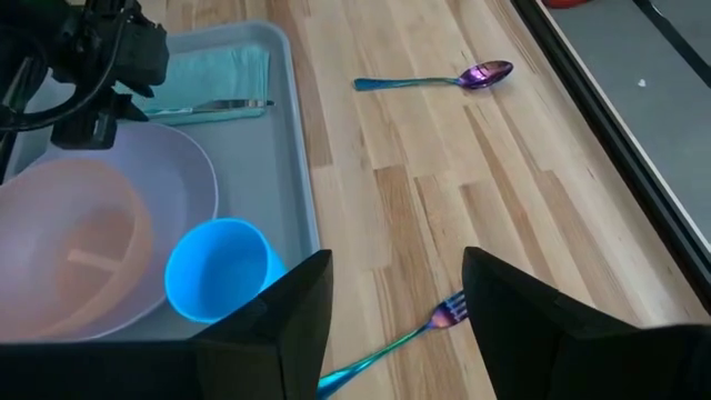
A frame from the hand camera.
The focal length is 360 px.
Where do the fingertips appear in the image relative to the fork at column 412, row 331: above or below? above
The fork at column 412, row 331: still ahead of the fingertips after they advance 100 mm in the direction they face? yes
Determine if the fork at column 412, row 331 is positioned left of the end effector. no
